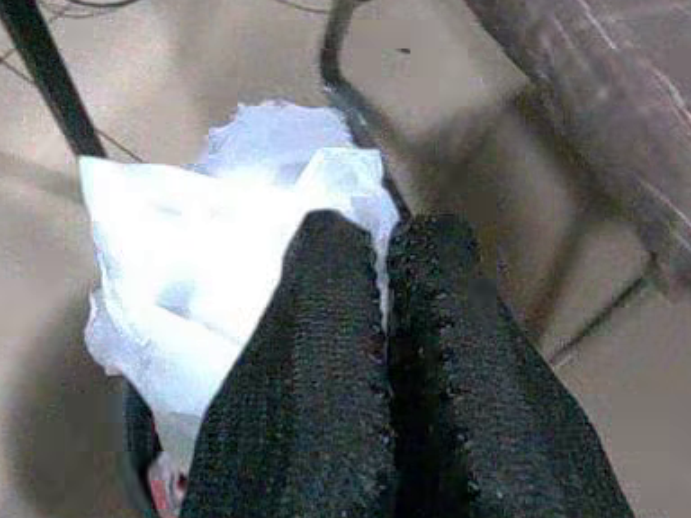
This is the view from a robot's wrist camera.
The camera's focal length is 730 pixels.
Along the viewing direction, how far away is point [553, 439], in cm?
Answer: The camera is 6.3 cm from point [553, 439].
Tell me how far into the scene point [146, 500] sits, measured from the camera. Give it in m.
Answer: About 0.490 m from the camera.
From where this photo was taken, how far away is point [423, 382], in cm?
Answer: It's about 6.8 cm away.
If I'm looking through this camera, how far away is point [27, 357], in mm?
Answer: About 754 mm from the camera.
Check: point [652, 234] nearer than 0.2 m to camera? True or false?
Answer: False.
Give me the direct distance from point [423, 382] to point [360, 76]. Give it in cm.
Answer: approx 87.7 cm
